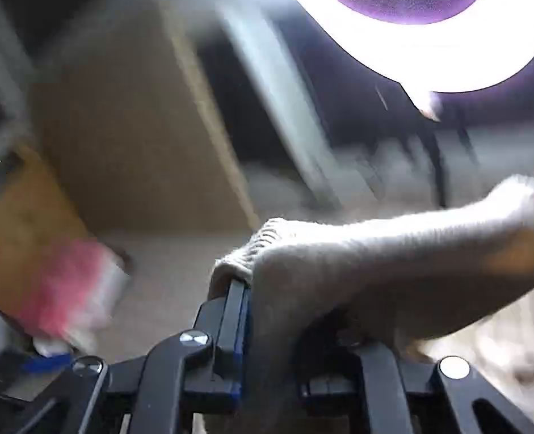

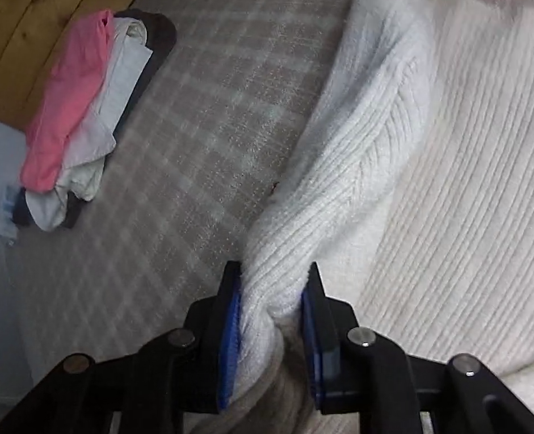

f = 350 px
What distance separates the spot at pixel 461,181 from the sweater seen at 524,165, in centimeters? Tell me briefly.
3.1 centimeters
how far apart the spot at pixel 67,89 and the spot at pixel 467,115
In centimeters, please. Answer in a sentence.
I get 35.8 centimeters.
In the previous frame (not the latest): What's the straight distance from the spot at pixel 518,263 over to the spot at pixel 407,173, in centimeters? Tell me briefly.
Looks like 45.9 centimeters.
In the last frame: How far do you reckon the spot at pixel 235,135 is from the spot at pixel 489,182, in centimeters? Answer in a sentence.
I get 15.8 centimeters.
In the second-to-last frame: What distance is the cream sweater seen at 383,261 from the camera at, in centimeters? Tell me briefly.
8.5 centimeters, roughly.
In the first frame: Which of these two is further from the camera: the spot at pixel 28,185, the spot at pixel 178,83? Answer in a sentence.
The spot at pixel 28,185 sits farther back.
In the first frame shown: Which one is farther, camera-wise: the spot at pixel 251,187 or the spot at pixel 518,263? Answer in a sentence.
The farther one is the spot at pixel 251,187.
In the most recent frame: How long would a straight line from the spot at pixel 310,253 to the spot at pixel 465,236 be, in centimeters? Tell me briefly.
Estimated: 7.0 centimeters.
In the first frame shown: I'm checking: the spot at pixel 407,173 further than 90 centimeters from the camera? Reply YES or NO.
NO
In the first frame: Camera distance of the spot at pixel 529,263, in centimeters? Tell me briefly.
Close to 8.3 centimeters.
